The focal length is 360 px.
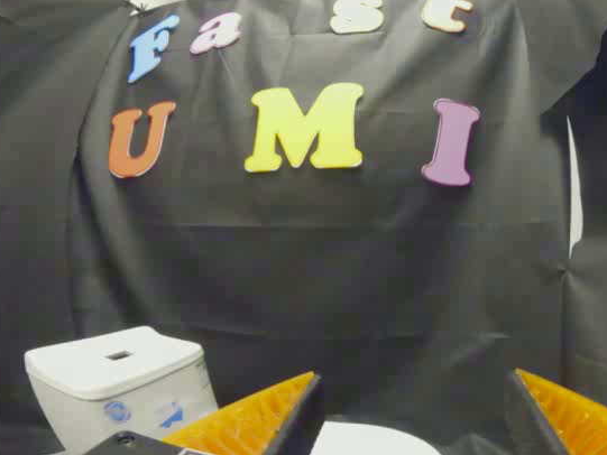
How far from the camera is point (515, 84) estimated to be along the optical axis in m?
0.922

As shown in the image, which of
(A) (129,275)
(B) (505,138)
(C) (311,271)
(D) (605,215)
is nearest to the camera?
(D) (605,215)

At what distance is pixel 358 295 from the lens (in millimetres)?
1116

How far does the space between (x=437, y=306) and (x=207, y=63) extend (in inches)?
55.21

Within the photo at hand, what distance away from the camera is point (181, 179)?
1349 mm

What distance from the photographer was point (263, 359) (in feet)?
3.935

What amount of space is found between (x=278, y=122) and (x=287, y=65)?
26.6cm

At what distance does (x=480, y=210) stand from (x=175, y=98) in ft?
4.344

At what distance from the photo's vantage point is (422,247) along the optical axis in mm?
1066

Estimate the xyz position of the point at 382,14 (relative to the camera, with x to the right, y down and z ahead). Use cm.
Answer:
(21.8, -94.4, 114.0)

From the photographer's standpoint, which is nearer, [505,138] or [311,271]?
[505,138]

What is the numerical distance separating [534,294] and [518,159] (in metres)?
0.455

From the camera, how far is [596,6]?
1.550ft

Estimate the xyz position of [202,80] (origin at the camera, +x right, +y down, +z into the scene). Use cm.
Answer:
(-47.3, -68.3, 135.7)

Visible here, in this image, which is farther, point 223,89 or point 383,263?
point 223,89

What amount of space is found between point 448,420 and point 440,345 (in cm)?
30.7

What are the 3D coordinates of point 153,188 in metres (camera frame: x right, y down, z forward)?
(-0.635, -0.177, 1.387)

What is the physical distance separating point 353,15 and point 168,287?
1375mm

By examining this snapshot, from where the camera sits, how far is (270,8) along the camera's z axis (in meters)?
1.288

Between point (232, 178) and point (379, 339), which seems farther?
point (232, 178)

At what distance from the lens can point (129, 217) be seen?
141.1 centimetres

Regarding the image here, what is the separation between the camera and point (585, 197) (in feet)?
2.338

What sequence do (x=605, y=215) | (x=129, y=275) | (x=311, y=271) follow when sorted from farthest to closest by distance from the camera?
(x=129, y=275)
(x=311, y=271)
(x=605, y=215)
